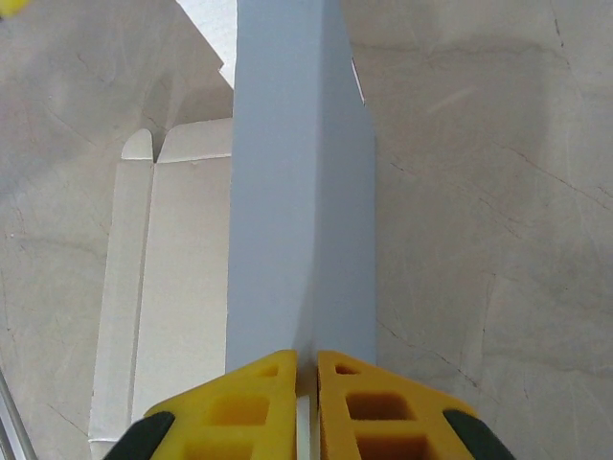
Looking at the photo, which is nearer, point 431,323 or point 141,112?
point 431,323

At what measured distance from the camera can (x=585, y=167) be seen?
0.19 metres

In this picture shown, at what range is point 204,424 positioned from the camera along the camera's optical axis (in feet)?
0.20

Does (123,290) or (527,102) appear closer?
(527,102)

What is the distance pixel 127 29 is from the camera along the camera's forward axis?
318 millimetres

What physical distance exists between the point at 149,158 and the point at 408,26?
0.20m

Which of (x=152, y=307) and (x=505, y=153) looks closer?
(x=505, y=153)

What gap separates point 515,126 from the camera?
207mm

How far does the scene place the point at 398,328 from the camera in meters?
0.21

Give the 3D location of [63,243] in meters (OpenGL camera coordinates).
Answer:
(-0.193, -0.010, -0.301)

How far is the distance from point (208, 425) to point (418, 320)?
0.547 ft

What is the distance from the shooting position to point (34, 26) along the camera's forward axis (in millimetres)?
359

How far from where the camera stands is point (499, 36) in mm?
218

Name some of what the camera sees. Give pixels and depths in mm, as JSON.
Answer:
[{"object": "thin blue-grey wall", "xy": [298, 192], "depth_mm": 100}]

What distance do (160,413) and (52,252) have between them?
11.82 inches

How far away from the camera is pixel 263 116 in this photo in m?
0.11

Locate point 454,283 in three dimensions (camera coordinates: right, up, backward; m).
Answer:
(0.083, -0.028, -0.204)

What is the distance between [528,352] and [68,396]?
30.6 centimetres
